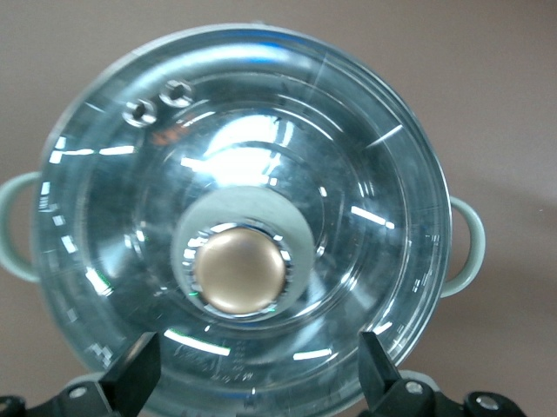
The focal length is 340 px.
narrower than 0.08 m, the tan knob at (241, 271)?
Yes.
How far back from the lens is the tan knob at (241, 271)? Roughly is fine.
0.14 m.
